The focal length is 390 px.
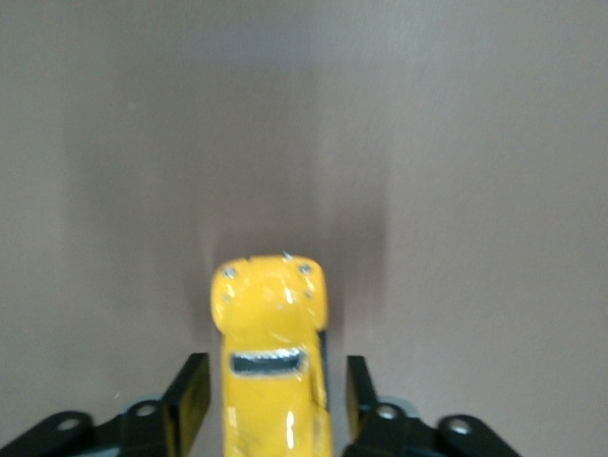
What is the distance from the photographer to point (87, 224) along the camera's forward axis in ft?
0.578

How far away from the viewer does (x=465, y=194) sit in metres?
0.171

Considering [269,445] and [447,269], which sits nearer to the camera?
[269,445]

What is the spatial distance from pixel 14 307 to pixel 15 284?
0.036 feet

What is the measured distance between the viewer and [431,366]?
0.576 ft

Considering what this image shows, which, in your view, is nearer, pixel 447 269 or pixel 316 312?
pixel 316 312

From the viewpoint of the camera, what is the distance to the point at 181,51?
0.171 metres

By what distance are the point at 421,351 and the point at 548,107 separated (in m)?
0.120

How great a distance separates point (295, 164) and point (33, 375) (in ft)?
0.508

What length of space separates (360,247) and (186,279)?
0.258 ft

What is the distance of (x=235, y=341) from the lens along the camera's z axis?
0.460 feet

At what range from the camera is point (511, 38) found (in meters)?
0.167

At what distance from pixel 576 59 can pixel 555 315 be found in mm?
111

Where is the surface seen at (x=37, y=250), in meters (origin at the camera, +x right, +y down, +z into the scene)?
(-0.121, 0.010, 0.177)

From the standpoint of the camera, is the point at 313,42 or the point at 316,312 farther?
the point at 313,42

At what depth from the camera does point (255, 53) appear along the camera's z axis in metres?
0.170

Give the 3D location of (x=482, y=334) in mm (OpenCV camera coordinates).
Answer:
(80, 47, 174)

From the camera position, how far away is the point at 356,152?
6.74 inches

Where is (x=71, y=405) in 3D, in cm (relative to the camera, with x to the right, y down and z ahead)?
(-10.8, 8.2, 18.0)

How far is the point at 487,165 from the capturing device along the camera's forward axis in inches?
6.71

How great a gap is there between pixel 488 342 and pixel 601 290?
0.055 metres
